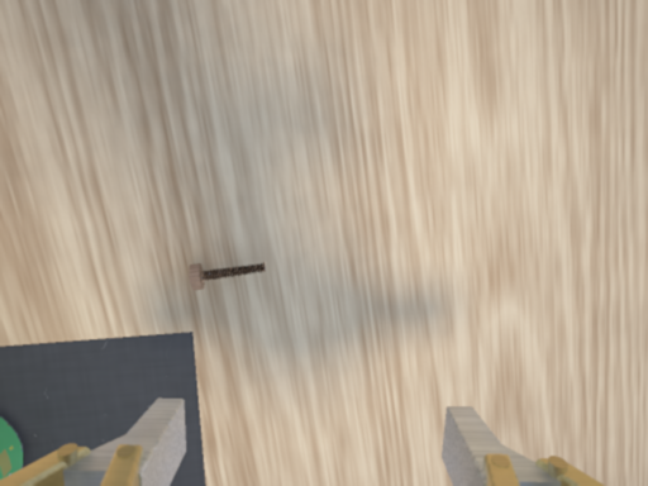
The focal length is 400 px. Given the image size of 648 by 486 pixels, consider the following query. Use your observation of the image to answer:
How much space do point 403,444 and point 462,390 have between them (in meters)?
0.053

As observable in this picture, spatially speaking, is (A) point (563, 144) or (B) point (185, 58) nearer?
(B) point (185, 58)

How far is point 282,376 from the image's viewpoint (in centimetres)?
24.4

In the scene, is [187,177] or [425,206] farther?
[425,206]

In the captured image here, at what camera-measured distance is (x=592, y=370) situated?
277mm

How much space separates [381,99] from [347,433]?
0.206 m

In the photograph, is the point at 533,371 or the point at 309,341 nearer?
the point at 309,341

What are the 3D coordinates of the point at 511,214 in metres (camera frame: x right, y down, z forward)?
(0.116, -0.018, 0.248)

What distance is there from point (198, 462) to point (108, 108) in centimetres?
21.0

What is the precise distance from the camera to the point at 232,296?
23.1 cm

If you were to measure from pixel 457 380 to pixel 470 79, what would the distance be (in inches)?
7.33

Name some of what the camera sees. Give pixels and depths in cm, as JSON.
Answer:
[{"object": "bolt", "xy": [219, 274], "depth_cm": 21.8}]

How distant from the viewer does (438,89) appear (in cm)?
22.7

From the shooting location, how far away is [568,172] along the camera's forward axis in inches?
9.77

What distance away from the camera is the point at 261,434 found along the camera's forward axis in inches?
9.81

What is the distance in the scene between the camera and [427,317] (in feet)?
0.825

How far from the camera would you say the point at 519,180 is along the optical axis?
0.801 ft

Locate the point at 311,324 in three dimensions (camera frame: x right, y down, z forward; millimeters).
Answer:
(-7, 49, 241)
